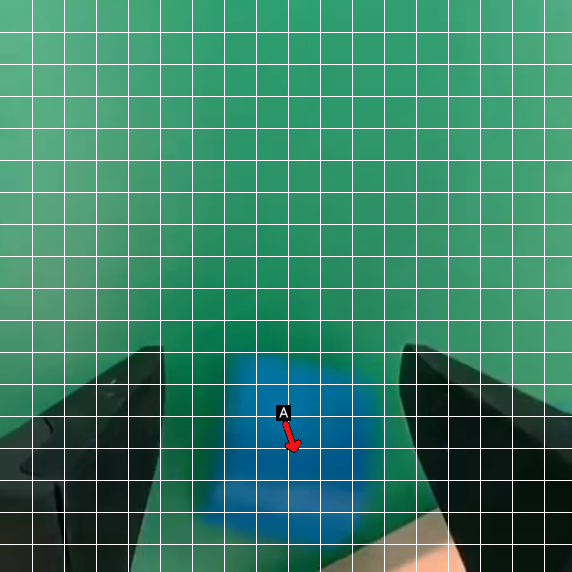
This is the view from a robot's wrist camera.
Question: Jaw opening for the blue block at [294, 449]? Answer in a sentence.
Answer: In reality, the blue block at [294, 449] is 3.6 cm wide.

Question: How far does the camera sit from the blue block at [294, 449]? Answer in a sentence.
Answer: The picture puts the blue block at [294, 449] at a depth of 11.9 cm.

